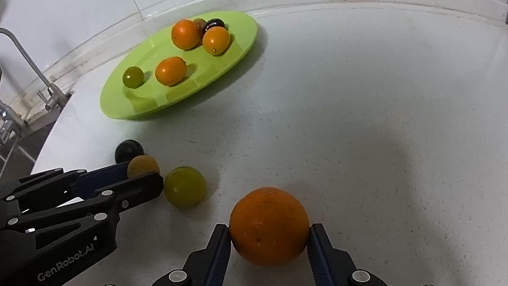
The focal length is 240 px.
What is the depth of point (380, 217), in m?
0.13
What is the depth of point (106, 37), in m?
0.34
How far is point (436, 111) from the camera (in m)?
0.17
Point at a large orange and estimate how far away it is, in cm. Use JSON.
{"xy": [268, 223], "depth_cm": 10.6}
